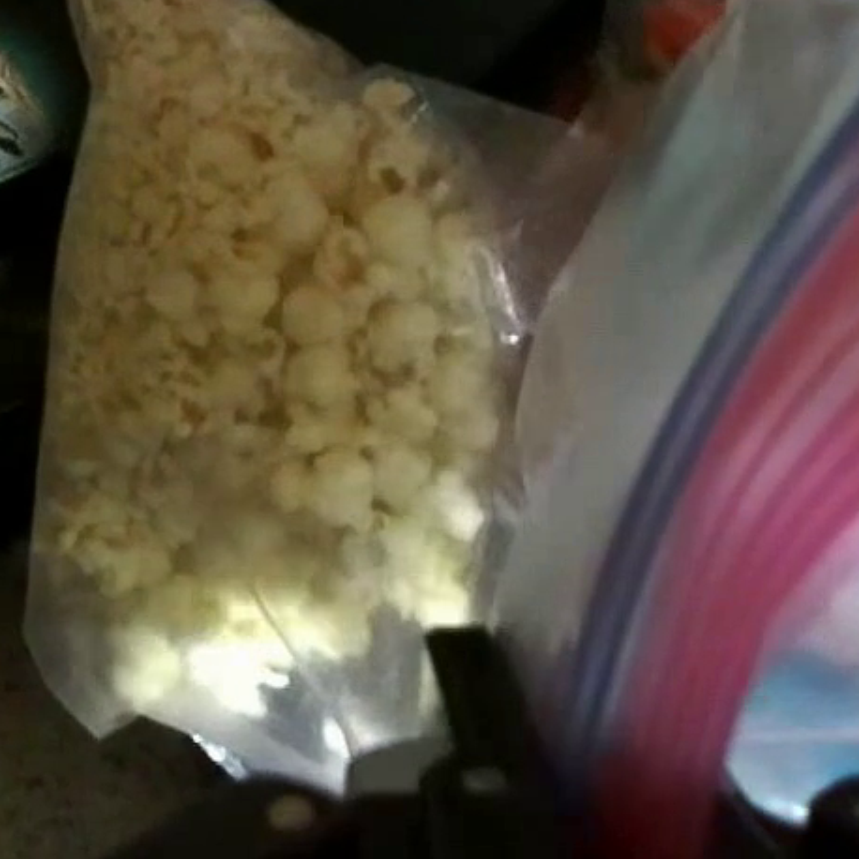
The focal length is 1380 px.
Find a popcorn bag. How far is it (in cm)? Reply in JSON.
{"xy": [286, 329], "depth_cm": 29.3}
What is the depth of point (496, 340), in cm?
28.8
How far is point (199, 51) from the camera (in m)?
0.287
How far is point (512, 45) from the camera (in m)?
0.312
